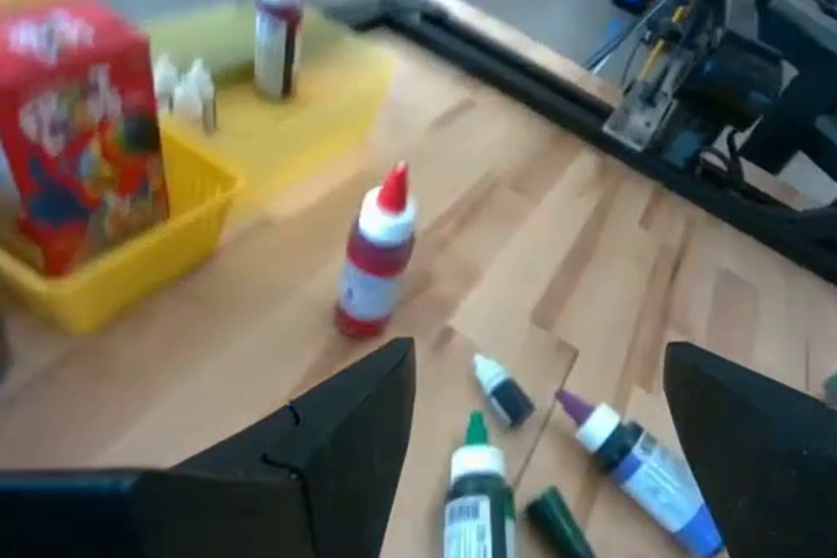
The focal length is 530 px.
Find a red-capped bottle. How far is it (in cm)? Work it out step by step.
Location: (372, 256)
Opposite edges: (349, 242), (410, 258)
Span in the image = √((410 - 349)² + (258 - 242)²) = 63 px
Actual span ≈ 3.3 cm
Depth = focal length × actual span / span in the image = 530 × 3.3 / 63 = 27.8 cm
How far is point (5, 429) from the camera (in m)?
0.23
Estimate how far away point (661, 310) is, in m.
0.43
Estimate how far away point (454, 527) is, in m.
0.24
